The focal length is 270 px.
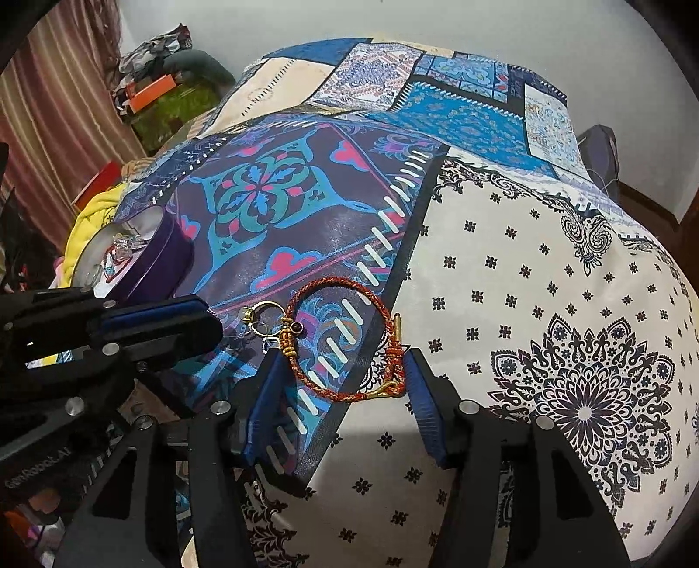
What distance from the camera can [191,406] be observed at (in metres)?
0.112

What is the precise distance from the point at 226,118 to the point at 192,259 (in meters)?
0.412

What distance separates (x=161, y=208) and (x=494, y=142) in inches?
15.61

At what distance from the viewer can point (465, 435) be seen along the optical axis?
66 mm

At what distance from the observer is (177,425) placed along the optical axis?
65 mm

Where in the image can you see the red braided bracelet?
(344, 341)

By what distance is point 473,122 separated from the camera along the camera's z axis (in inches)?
13.03

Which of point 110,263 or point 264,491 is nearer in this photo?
point 264,491

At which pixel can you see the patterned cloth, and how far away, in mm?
(524, 284), 115 mm

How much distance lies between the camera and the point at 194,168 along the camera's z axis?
0.688 ft

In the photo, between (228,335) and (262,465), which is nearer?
(262,465)

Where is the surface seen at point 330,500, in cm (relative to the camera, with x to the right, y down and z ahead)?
(-0.4, 8.5, 8.4)

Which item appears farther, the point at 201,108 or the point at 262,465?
the point at 201,108

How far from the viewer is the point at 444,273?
0.127m

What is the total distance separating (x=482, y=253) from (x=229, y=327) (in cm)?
13.8

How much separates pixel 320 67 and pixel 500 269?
587 mm

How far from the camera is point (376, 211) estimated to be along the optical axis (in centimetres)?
14.0

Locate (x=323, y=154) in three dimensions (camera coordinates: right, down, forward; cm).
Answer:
(-1.2, -9.3, 17.1)

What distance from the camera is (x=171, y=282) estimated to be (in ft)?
0.468
